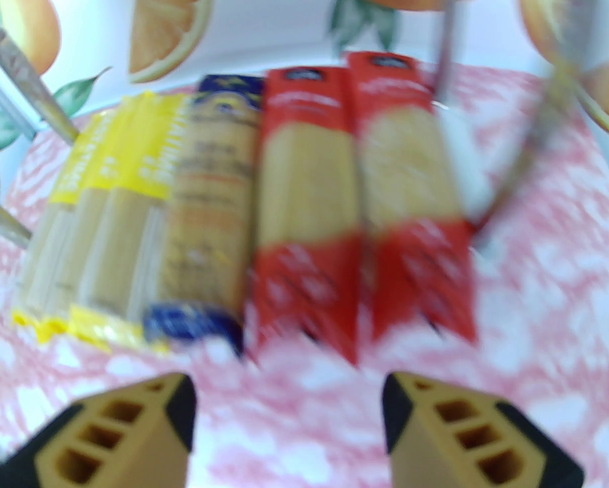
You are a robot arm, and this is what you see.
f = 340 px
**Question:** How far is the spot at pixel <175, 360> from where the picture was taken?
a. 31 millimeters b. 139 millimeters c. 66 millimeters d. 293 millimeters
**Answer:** d.

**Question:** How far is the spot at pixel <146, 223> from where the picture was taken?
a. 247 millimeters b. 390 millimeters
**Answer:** a.

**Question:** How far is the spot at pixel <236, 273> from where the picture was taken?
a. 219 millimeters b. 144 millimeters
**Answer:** a.

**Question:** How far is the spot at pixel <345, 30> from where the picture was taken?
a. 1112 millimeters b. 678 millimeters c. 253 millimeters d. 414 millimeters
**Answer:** d.

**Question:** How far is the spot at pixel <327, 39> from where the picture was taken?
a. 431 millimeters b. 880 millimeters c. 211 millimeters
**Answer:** a.

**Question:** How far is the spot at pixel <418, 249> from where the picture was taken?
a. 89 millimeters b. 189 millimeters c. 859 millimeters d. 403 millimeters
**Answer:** b.

